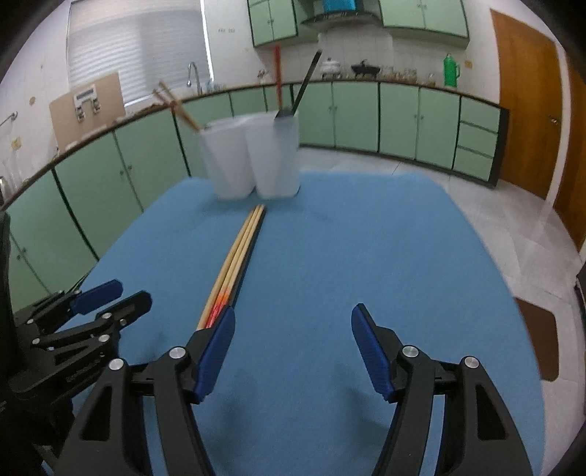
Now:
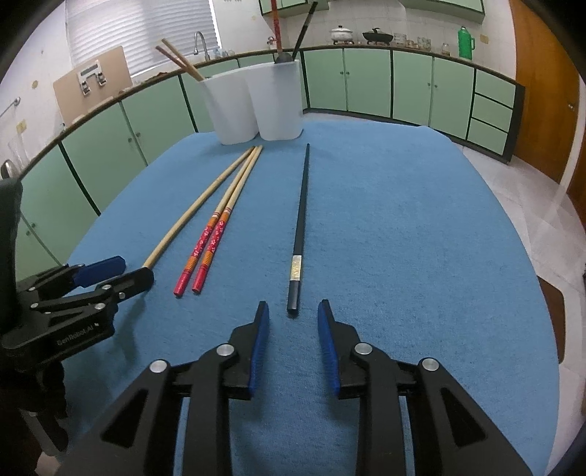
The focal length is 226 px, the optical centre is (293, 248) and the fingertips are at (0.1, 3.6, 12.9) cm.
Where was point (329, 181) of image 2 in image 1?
[331, 237]
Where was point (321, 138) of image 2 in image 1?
[320, 197]
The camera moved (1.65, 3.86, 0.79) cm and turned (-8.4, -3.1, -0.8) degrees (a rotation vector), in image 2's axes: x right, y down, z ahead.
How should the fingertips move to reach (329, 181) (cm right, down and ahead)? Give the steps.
Same point in image 1: (331, 237)
Lens distortion: too large to triangulate
Depth by eye ≈ 21.7 cm
Right of the camera ≈ 3.6 cm
Down from the camera ≈ -6.8 cm
Offset = (right, down, depth) − fingertips = (3.6, -6.8, 21.7) − (0.1, 3.6, 12.9) = (3.5, -10.4, 8.8) cm
If I closed now, would that point be between the fingertips? no
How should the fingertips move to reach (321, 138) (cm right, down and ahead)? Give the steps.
Same point in image 1: (320, 197)
Lens distortion: too large to triangulate
Depth by eye ≈ 29.8 cm
Right of the camera ≈ 4.1 cm
Down from the camera ≈ -16.0 cm
Offset = (right, down, depth) − fingertips = (4.1, -16.0, 29.8) − (0.1, 3.6, 12.9) = (4.0, -19.6, 16.9) cm
If I closed now, would that point be between the fingertips? no
